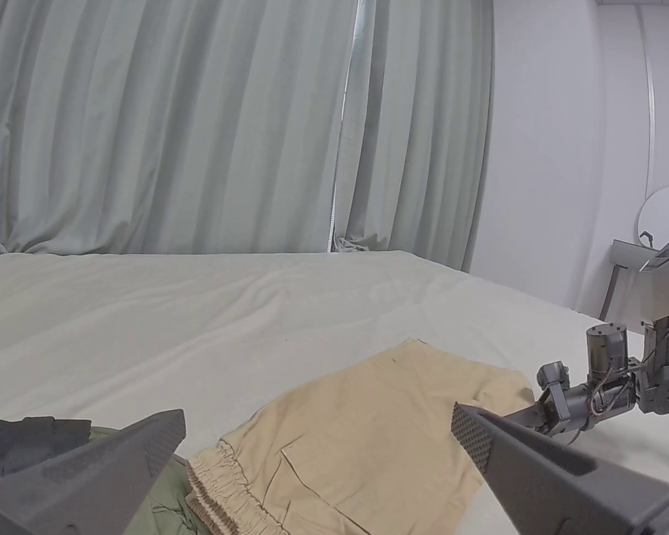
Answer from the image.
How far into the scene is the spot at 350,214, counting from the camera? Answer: 149.7 centimetres
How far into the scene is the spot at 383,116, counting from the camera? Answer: 135.0 centimetres
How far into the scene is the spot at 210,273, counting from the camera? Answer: 82.5 centimetres
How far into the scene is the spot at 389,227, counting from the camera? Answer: 165.9 centimetres
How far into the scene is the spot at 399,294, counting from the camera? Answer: 87.8 centimetres
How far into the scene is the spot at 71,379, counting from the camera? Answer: 26.8 centimetres
